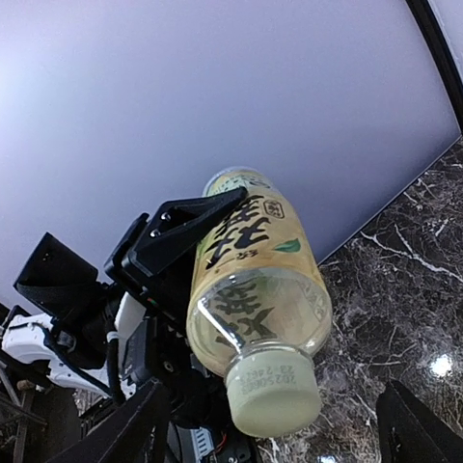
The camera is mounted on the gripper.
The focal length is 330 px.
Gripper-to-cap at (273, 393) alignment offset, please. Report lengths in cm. left by 0.0 centimeters; up by 0.5 centimeters
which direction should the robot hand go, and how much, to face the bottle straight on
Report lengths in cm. left by 0.6 centimeters; up by 1.0 centimeters
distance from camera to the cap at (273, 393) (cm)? 9.0 centimeters
